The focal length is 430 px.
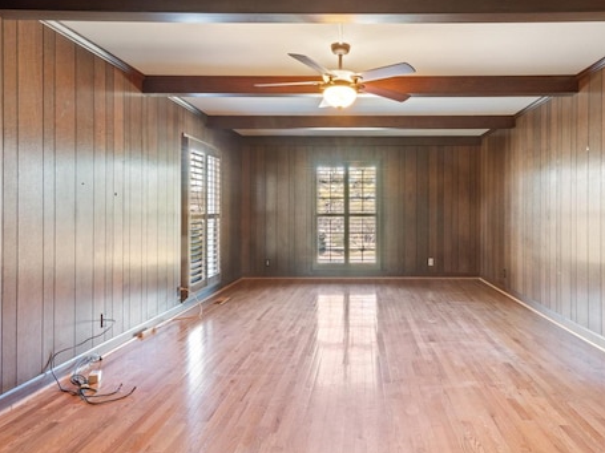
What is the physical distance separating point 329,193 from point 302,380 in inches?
199

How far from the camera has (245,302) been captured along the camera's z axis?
608 centimetres

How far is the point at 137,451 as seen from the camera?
2391 millimetres

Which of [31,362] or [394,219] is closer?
[31,362]

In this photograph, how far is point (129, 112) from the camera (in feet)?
14.2

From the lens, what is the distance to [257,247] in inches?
319

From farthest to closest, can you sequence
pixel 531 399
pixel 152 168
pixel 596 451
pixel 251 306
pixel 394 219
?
pixel 394 219 > pixel 251 306 > pixel 152 168 > pixel 531 399 > pixel 596 451

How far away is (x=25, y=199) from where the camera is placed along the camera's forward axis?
9.95ft

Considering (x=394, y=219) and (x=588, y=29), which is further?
(x=394, y=219)

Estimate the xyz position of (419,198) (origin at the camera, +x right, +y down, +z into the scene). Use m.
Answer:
(2.16, -0.52, 7.83)

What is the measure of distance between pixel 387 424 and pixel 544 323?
9.92 feet

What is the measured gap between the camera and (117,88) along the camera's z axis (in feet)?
13.5

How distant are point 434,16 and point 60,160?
2824 mm

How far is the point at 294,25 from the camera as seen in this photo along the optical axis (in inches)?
120

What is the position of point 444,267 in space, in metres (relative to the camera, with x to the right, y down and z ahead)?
(2.61, 0.75, 7.83)

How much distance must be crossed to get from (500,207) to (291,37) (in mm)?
4876

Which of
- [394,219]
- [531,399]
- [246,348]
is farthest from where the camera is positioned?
[394,219]

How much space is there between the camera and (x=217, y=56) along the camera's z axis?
3856mm

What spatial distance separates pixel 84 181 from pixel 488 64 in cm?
363

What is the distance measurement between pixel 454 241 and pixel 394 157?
6.19 feet

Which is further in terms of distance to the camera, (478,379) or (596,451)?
(478,379)

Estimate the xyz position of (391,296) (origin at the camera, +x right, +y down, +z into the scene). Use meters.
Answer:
(1.29, 1.01, 6.22)

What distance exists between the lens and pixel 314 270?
26.3 ft
